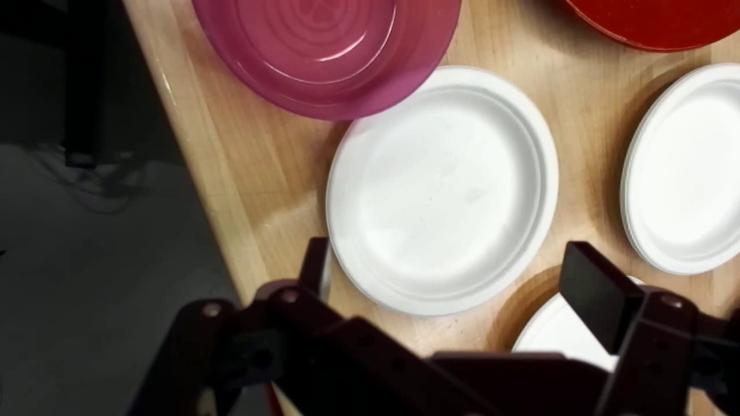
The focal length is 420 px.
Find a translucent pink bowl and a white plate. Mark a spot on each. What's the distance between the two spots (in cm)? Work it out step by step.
Translucent pink bowl: at (324, 64), depth ≈ 22.6 cm
White plate: at (433, 197), depth ≈ 26.4 cm
Gap across the image ≈ 9.5 cm
Depth gap = 26.4 - 22.6 = 3.8 cm
Straight-line distance = √(gap across the image² + depth gap²) = √(9.5² + 3.8²) = 10.2 cm
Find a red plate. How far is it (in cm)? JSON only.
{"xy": [670, 20], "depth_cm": 26.5}
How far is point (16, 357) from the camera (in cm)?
112.9
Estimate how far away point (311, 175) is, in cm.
23.8
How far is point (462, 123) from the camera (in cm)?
25.7
